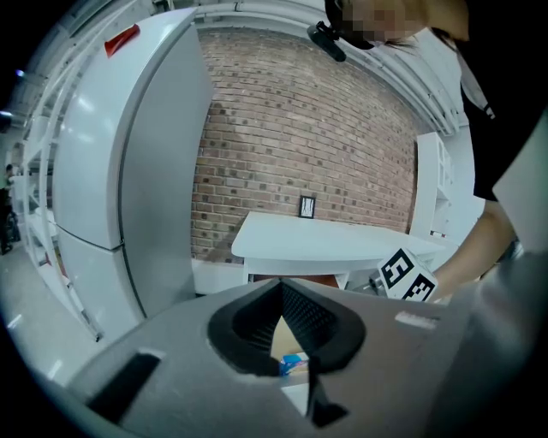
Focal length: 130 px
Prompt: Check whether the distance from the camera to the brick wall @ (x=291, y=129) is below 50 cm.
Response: Nope.

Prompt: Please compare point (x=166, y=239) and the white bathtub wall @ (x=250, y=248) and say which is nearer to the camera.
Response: Not in frame.

